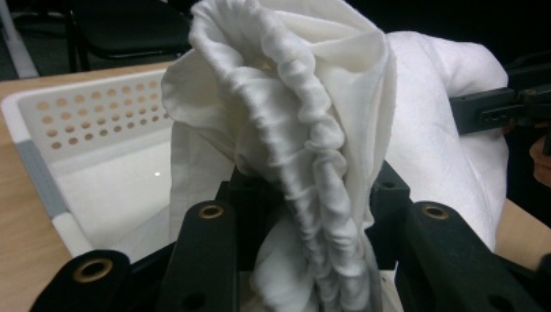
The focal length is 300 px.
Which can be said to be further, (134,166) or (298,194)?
(134,166)

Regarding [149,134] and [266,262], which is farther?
[149,134]

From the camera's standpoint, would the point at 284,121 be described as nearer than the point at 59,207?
Yes

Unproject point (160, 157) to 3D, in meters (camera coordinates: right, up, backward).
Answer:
(-0.135, -0.002, -0.346)

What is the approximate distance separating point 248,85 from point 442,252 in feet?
0.188

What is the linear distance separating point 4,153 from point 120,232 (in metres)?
0.159

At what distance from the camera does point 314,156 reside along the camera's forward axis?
0.072m

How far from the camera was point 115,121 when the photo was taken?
1.068 feet

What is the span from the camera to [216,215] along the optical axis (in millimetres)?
74

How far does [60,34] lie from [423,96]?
1.940 m

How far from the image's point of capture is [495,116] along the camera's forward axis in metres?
0.174

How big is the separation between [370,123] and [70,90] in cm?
30.4

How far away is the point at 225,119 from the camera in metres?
0.096

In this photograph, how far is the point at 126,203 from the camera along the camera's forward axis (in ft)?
0.956

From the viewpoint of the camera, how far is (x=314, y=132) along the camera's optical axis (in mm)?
68

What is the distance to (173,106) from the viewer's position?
101 millimetres

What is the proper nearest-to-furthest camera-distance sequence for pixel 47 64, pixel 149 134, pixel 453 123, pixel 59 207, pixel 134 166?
pixel 453 123, pixel 59 207, pixel 134 166, pixel 149 134, pixel 47 64

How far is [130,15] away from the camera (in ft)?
3.292

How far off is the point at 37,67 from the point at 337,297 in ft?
5.689

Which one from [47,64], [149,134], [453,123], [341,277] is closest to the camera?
[341,277]

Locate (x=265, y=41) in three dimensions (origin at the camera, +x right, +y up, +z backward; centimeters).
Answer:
(-0.3, 2.8, -7.2)

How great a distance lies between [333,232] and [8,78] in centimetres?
170.5

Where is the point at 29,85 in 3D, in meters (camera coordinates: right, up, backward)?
(-0.323, 0.093, -0.385)
